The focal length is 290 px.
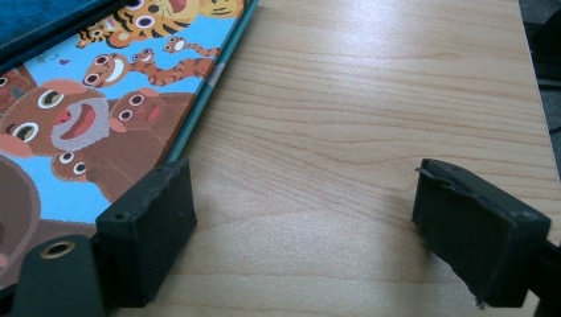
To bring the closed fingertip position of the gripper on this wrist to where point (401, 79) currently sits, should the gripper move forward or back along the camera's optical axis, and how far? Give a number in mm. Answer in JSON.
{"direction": "forward", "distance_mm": 21}

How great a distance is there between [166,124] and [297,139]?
0.165ft

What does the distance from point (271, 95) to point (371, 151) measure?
0.163 feet

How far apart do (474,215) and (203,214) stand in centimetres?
8.2

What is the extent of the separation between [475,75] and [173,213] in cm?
14.3

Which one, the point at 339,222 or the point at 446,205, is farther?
the point at 339,222

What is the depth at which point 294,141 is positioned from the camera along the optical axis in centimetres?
11.8

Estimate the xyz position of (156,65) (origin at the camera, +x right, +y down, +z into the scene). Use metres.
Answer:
(-0.047, -0.036, 0.110)

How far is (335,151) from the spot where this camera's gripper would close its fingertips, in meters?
0.016

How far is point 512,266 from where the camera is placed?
6.0cm

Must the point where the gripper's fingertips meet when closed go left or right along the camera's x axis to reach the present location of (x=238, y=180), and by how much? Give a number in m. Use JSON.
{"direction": "left", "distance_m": 0.024}

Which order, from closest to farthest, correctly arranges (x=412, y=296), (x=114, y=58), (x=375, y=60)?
(x=412, y=296), (x=114, y=58), (x=375, y=60)

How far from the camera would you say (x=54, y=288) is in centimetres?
4.8

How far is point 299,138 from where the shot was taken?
11.8cm

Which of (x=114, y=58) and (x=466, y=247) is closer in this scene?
(x=466, y=247)

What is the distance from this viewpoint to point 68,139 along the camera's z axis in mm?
94

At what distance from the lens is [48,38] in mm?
113

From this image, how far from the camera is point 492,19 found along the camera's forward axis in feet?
0.503

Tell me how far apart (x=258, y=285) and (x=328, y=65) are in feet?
0.335

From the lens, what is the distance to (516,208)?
6.1 centimetres

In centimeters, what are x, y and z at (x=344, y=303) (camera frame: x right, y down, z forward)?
(2.0, 4.5, 8.9)

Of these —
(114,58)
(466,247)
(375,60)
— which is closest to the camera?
(466,247)

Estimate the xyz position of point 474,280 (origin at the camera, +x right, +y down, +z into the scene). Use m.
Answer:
(0.046, 0.029, 0.067)

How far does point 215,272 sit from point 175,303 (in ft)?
0.048

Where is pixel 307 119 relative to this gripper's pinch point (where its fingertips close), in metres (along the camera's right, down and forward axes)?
(0.003, -0.023, 0.011)

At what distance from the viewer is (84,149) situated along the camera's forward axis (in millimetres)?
92

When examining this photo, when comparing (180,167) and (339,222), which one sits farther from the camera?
(339,222)
